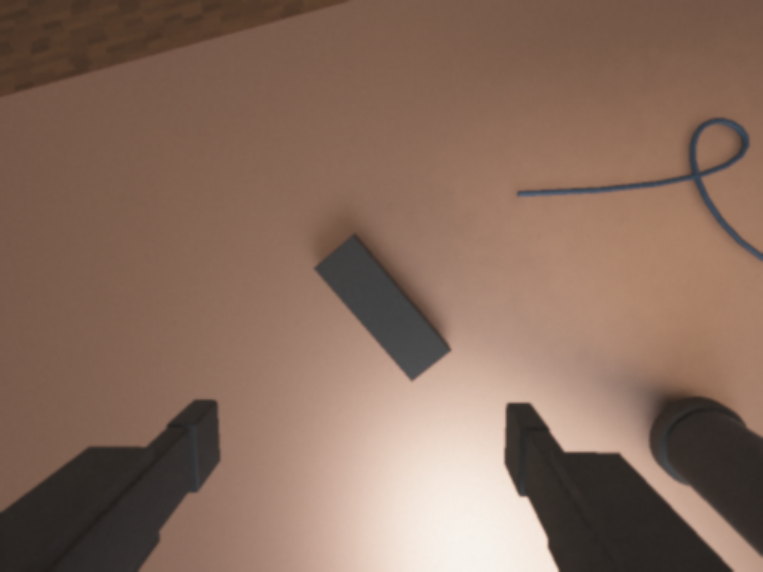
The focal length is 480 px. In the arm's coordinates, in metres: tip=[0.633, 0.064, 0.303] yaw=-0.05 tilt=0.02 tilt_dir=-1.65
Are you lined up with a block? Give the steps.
Block: at (383, 307)
Spot straight below the gripper: (381, 294)
Gap right in the image: about 0.003 m
Gap up in the image: about -0.012 m
Image right, in the arm's axes = (cos(yaw), sin(yaw)) = (cos(-0.05), sin(-0.05)) = (0.999, -0.050)
Image up, in the arm's axes = (-sin(yaw), cos(yaw)) = (0.050, 0.999)
Move = gap right * image right + gap up * image up = 0.003 * (0.999, -0.050) + (-0.012) * (0.050, 0.999) = (0.002, -0.012) m
Goal = tip + move = (0.633, 0.064) + (0.002, -0.012) = (0.635, 0.052) m
Length of the move = sqrt(0.002^2 + (-0.012)^2) = 0.012 m
Lined up (within 0.02 m)? 0.012 < 0.02, so yes
